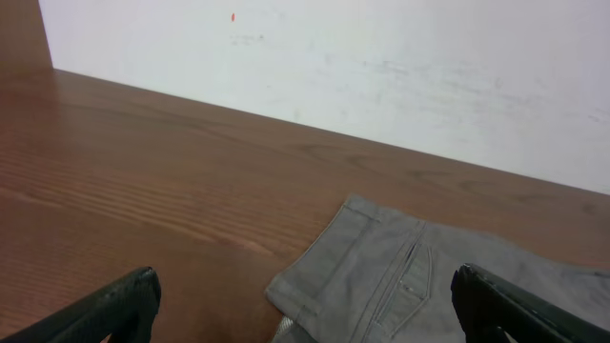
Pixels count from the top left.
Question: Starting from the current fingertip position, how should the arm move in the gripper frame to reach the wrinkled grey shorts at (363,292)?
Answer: Move the gripper 5.6 centimetres right, 16.6 centimetres down and 14.9 centimetres forward.

